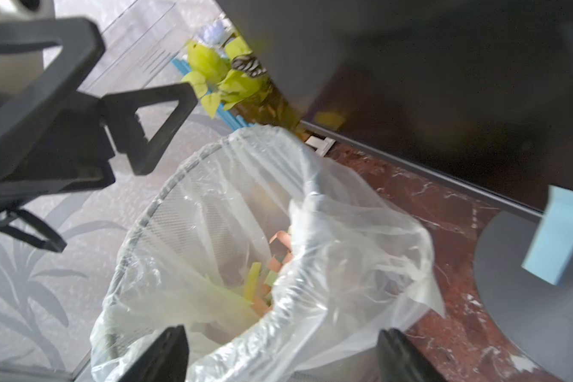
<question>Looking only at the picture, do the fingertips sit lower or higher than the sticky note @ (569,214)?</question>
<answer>Lower.</answer>
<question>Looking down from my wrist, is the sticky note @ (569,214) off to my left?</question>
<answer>Nope.</answer>
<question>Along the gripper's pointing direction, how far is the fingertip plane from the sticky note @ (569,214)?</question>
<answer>0.087 m.</answer>
